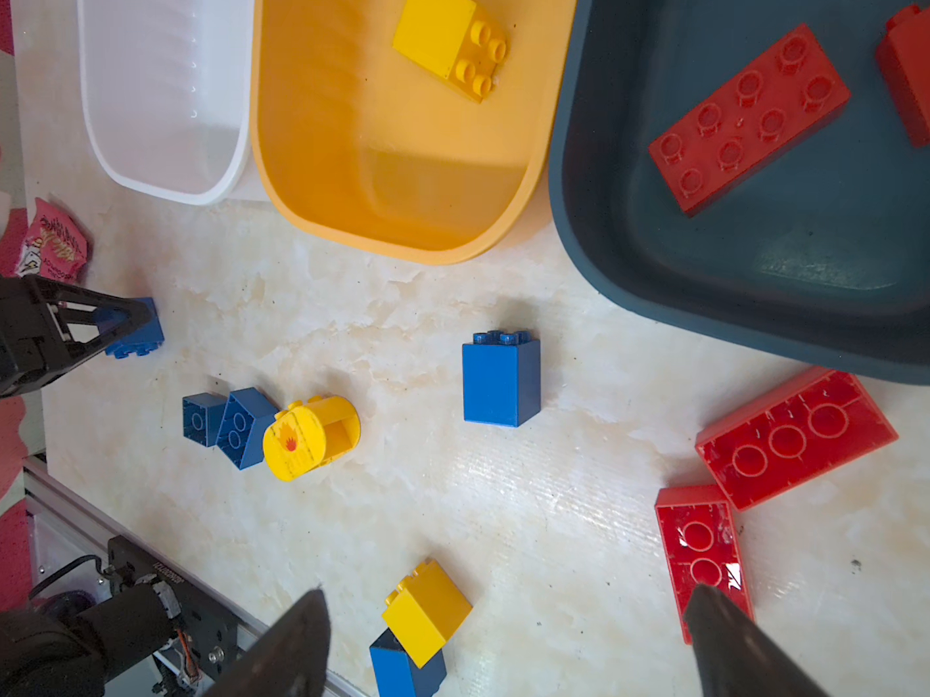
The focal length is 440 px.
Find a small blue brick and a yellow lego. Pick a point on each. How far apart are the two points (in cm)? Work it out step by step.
Small blue brick: pixel (408, 684), depth ≈ 27.4 cm
Yellow lego: pixel (426, 613), depth ≈ 26.3 cm
Gap across the image ≈ 4.9 cm
Depth gap = 27.4 - 26.3 = 1.1 cm
Straight-line distance = √(gap across the image² + depth gap²) = √(4.9² + 1.1²) = 5.0 cm
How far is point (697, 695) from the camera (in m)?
0.23
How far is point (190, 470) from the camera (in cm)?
40.4
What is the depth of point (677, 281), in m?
0.20
